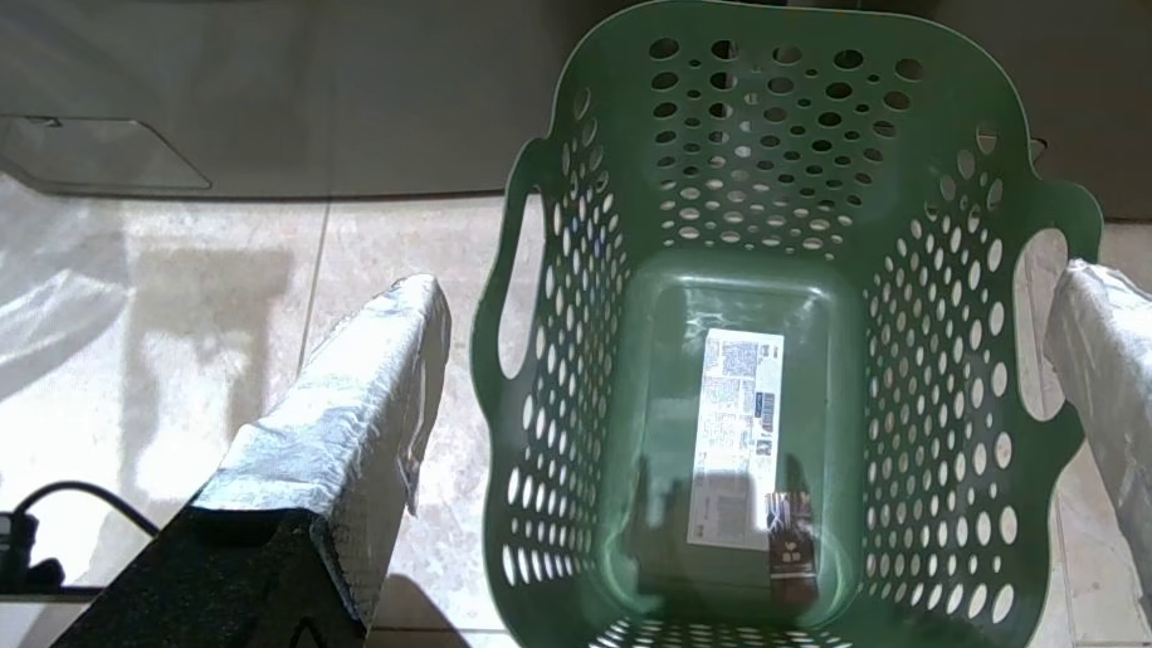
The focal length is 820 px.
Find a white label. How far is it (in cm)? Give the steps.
Position in the image: (735, 435)
Opposite edges: (727, 547), (746, 333)
Apparent size = sqrt((746 - 727)**2 + (547 - 333)**2) = 215 px
True size ~ 19.1 cm
Depth = focal length * true size / apparent size = 820 * 19.1 / 215 = 72.8 cm
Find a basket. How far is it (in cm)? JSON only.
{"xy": [958, 247], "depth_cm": 53.1}
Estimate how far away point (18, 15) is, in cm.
52.1
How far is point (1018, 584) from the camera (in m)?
0.41
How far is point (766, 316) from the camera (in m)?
0.76
